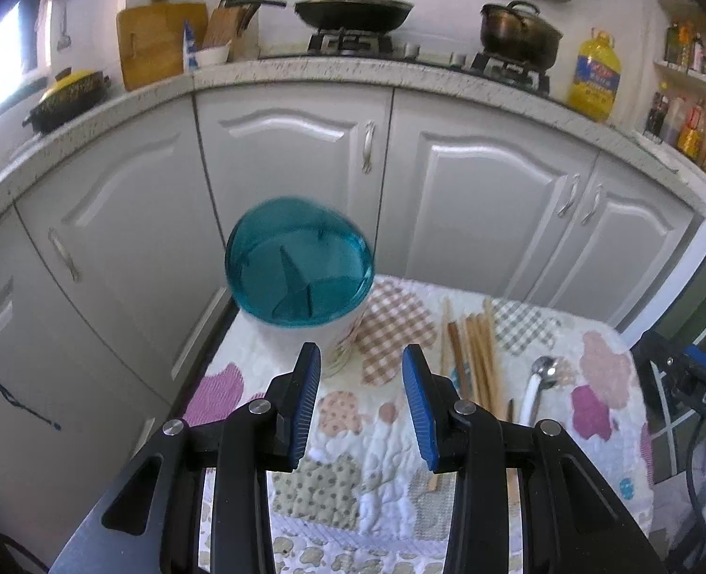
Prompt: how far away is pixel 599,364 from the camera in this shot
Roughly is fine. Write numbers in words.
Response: two hundred ninety-two millimetres

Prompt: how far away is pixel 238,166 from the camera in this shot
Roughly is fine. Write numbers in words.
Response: six hundred twenty millimetres

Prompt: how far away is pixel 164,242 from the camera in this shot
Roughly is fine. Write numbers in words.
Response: five hundred sixty-two millimetres

